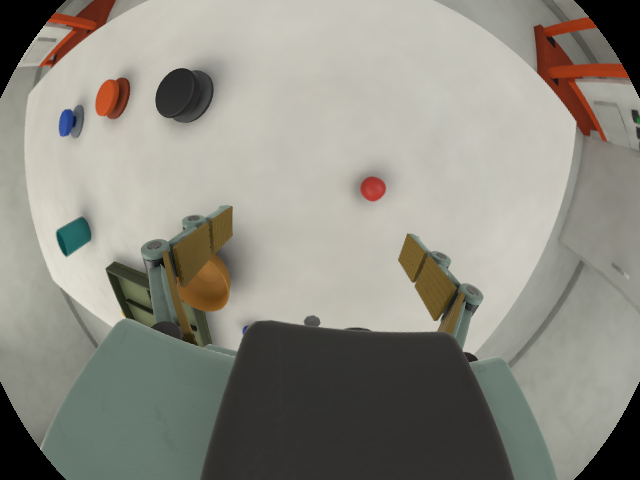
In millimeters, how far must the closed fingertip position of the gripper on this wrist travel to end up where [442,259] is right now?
117

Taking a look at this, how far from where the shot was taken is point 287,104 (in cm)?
21.2

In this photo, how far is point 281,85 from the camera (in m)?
0.201

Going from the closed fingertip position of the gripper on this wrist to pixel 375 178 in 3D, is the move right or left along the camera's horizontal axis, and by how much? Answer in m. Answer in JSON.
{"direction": "right", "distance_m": 0.064}

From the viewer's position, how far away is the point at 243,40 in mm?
169

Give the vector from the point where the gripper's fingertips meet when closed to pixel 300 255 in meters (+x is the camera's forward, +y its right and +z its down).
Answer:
(0.091, -0.027, 0.028)

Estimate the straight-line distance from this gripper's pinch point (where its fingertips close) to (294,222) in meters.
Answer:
0.080

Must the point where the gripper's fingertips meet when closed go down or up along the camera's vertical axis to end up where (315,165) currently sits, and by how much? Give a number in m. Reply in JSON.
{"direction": "up", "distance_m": 0.084}

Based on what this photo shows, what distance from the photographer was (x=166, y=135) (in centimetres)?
22.0

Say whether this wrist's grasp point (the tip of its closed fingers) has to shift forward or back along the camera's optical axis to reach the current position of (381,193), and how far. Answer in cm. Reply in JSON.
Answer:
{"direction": "forward", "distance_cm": 2.2}

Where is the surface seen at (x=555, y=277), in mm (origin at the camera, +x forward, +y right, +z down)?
(1292, 2714, 432)

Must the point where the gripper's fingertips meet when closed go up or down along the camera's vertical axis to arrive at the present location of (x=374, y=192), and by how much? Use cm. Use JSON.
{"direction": "up", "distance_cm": 4.7}

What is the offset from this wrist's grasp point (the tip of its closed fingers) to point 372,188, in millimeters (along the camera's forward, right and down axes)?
(20, 59, -51)

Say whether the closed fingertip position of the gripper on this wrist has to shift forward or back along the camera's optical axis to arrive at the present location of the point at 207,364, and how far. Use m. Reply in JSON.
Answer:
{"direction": "back", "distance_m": 0.171}

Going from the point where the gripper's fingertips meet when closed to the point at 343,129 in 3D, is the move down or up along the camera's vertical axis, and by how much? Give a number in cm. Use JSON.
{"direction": "up", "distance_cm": 12.4}

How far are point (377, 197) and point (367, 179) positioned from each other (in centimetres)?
2.3

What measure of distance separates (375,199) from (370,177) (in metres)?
0.026

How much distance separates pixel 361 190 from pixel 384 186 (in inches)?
1.08

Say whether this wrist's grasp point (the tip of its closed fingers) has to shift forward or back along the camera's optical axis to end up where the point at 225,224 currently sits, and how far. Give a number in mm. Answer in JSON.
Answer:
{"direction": "back", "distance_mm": 23}

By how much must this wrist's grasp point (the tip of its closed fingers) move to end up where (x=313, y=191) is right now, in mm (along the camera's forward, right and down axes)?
(52, -7, -54)
